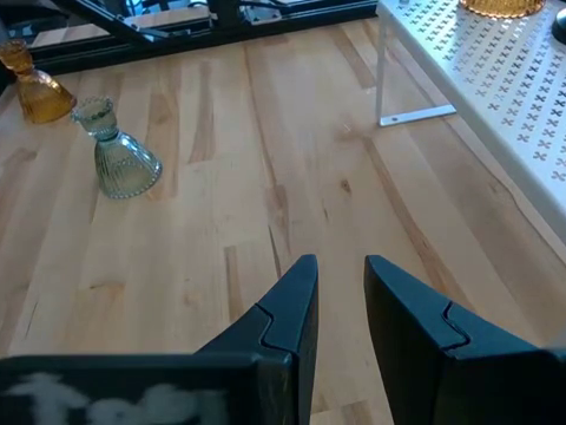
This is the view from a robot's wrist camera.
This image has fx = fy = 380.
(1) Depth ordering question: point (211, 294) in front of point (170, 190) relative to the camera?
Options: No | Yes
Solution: Yes
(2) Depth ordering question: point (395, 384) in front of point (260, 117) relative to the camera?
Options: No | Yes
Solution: Yes
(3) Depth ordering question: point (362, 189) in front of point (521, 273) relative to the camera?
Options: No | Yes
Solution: No
